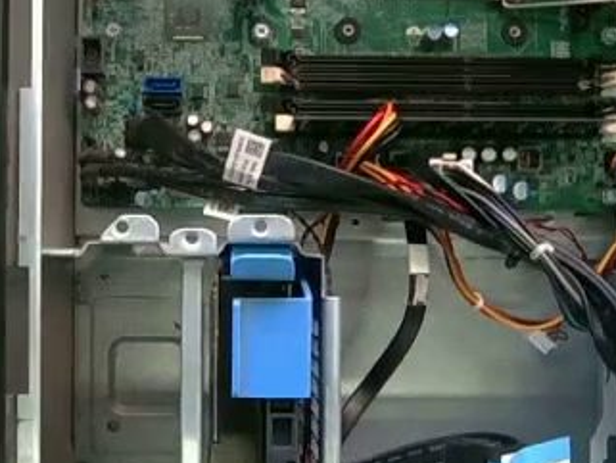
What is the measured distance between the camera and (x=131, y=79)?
336 millimetres

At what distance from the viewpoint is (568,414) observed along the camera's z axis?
36.9 cm

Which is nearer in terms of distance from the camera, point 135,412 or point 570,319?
point 570,319

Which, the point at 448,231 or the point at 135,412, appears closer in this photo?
the point at 448,231

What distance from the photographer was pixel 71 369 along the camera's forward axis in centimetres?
33.7

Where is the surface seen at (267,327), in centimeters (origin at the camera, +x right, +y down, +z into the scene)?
(-1.1, 2.5, 19.9)

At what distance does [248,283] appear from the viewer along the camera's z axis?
0.659 feet

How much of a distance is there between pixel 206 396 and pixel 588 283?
6.06 inches

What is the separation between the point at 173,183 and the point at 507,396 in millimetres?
191

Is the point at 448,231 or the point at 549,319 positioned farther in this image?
the point at 549,319

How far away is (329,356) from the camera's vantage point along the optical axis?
0.21 m

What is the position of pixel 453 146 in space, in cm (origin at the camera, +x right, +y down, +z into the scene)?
(6.4, -3.7, 34.5)

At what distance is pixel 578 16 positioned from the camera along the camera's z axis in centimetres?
35.0

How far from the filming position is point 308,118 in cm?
31.2

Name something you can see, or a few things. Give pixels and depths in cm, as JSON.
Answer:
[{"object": "light-blue plug", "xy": [522, 460], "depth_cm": 18.5}, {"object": "disk", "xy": [267, 331], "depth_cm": 19.9}]

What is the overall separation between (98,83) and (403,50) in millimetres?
137

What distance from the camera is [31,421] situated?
0.598 feet

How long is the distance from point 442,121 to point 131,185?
132mm
